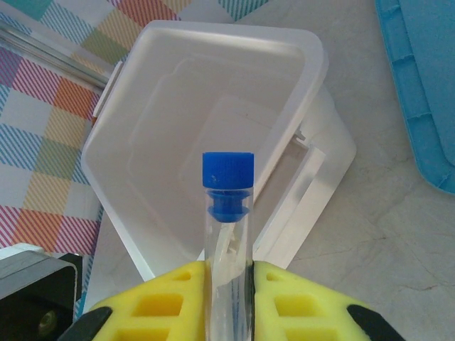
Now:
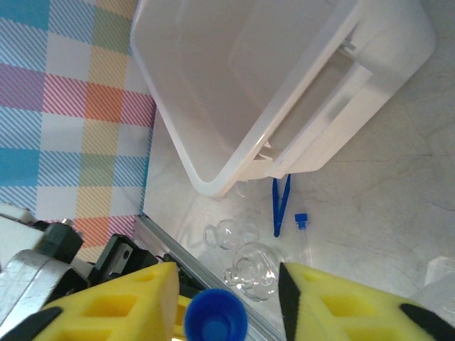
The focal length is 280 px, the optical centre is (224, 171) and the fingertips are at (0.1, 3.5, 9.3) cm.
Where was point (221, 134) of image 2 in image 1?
[176, 236]
